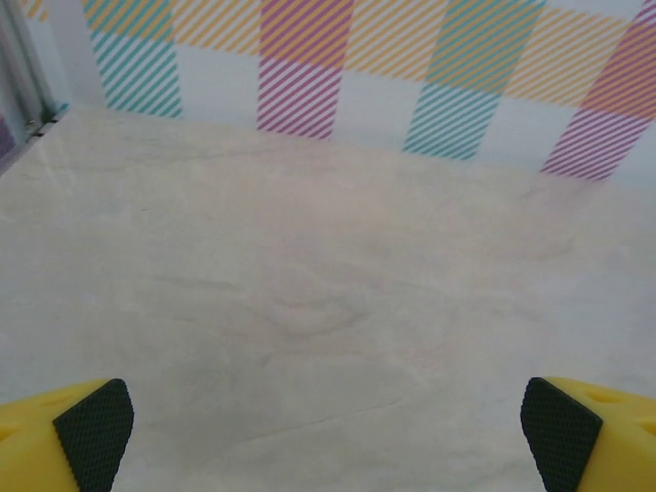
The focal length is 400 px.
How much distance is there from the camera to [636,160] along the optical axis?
0.476 meters

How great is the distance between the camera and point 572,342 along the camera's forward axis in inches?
12.14

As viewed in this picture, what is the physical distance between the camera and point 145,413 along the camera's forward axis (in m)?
0.231

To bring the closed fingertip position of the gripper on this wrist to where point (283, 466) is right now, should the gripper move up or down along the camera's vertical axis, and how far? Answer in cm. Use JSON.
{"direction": "down", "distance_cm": 8.7}

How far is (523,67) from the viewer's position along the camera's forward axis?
40.8 centimetres

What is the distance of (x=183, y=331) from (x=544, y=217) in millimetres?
366

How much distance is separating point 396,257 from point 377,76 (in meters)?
0.203

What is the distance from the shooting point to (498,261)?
1.181ft

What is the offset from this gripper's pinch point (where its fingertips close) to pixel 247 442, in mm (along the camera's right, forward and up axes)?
(-43, 136, -76)

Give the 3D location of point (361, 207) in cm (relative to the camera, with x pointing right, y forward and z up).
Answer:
(3.8, 38.7, 3.8)

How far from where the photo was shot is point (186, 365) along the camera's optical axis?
255mm

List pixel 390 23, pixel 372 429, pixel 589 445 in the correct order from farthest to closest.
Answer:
pixel 390 23 → pixel 372 429 → pixel 589 445

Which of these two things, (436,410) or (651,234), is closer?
(436,410)

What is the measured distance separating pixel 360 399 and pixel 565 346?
0.559 ft

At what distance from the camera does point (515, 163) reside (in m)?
0.485

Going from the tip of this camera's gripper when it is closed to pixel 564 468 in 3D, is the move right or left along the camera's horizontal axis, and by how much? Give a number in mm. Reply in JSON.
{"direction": "right", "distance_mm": 47}

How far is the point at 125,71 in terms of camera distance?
428 millimetres

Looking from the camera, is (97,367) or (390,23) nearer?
(97,367)

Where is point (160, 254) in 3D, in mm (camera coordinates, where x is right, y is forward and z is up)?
(-127, 314, -6)

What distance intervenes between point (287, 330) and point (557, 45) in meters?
0.380

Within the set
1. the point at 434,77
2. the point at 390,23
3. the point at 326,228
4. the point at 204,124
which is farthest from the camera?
the point at 204,124

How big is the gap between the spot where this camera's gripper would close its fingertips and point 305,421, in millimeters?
164

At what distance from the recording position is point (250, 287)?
30.4cm

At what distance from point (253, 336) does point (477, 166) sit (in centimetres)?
33.6

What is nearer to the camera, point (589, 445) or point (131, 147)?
point (589, 445)

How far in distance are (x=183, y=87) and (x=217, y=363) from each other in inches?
12.50

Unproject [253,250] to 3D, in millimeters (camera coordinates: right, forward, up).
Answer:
(-56, 331, -3)
